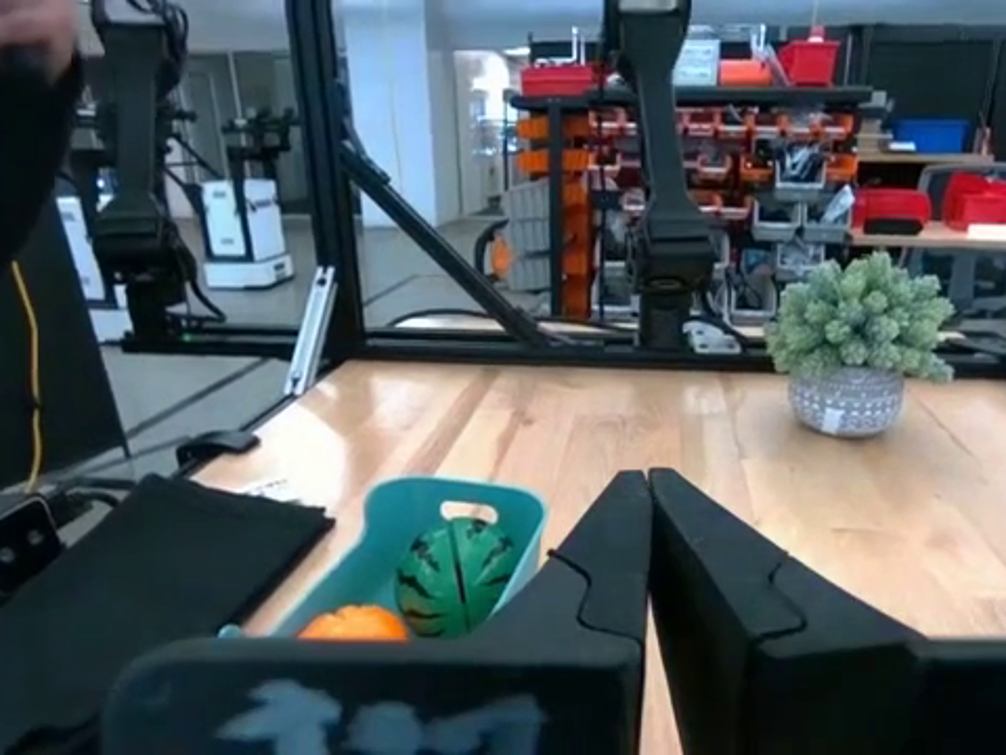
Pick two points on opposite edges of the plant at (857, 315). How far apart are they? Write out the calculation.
Actual span ~ 12.8 cm
Opposite edges: (778, 314), (948, 317)
Span in the image = sqrt((948 - 778)**2 + (317 - 314)**2) = 170 px
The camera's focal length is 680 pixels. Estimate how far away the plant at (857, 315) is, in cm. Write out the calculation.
Depth = focal length * actual span / span in the image = 680 * 12.8 / 170 = 51.2 cm
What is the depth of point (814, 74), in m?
1.958
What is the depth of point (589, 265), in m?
2.521
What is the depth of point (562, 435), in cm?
57.1
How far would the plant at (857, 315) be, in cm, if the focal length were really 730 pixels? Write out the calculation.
Depth = focal length * actual span / span in the image = 730 * 12.8 / 170 = 55.0 cm
